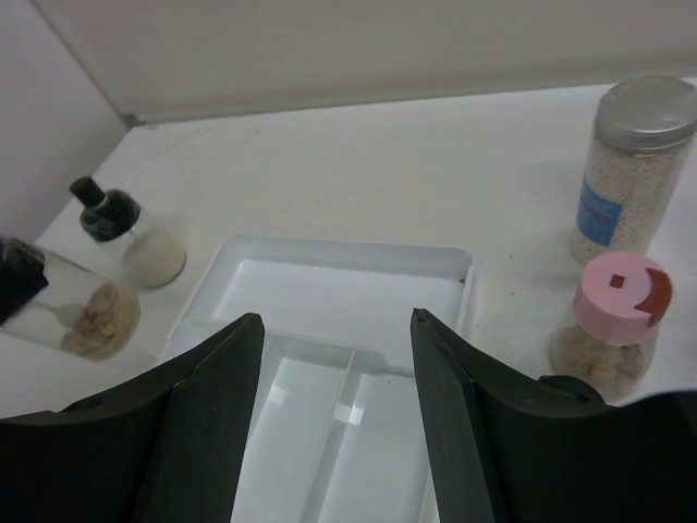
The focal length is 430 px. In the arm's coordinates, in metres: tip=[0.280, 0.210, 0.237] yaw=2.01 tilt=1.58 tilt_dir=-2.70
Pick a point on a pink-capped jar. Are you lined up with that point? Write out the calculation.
Pink-capped jar: pixel (603, 340)
Going straight down, the gripper lands at: (429, 478)
Error right in the image ≈ 0.124 m
Error up in the image ≈ 0.049 m
Image right, in the arm's axes = (cos(yaw), sin(yaw)) = (cos(2.01), sin(2.01)) = (-0.425, 0.905)
Image up, in the arm's axes = (-sin(yaw), cos(yaw)) = (-0.905, -0.425)
Move = error right × image right + error up × image up = 0.124 × (-0.425, 0.905) + 0.049 × (-0.905, -0.425) = (-0.097, 0.091) m
Target = tip + move = (0.280, 0.210) + (-0.097, 0.091) = (0.183, 0.301) m
Length of the move = √((-0.097)² + 0.091²) = 0.133 m
Lined up (within 0.02 m)? 0.133 ≥ 0.02, so no
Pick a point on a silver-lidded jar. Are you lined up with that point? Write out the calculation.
Silver-lidded jar: pixel (645, 128)
Going straight down, the gripper lands at: (429, 478)
Error right in the image ≈ 0.173 m
Error up in the image ≈ 0.146 m
Image right, in the arm's axes = (cos(yaw), sin(yaw)) = (cos(2.01), sin(2.01)) = (-0.425, 0.905)
Image up, in the arm's axes = (-sin(yaw), cos(yaw)) = (-0.905, -0.425)
Move = error right × image right + error up × image up = 0.173 × (-0.425, 0.905) + 0.146 × (-0.905, -0.425) = (-0.206, 0.095) m
Target = tip + move = (0.280, 0.210) + (-0.206, 0.095) = (0.074, 0.305) m
Length of the move = √((-0.206)² + 0.095²) = 0.227 m
Lined up (within 0.02 m)? 0.227 ≥ 0.02, so no
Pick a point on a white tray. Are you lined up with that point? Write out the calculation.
White tray: pixel (334, 454)
Going straight down, the gripper lands at: (429, 478)
Error right in the image ≈ -0.071 m
Error up in the image ≈ 0.022 m
Image right, in the arm's axes = (cos(yaw), sin(yaw)) = (cos(2.01), sin(2.01)) = (-0.425, 0.905)
Image up, in the arm's axes = (-sin(yaw), cos(yaw)) = (-0.905, -0.425)
Move = error right × image right + error up × image up = -0.071 × (-0.425, 0.905) + 0.022 × (-0.905, -0.425) = (0.010, -0.074) m
Target = tip + move = (0.280, 0.210) + (0.010, -0.074) = (0.290, 0.136) m
Length of the move = √(0.010² + (-0.074)²) = 0.075 m
Lined up (within 0.02 m)? 0.075 ≥ 0.02, so no
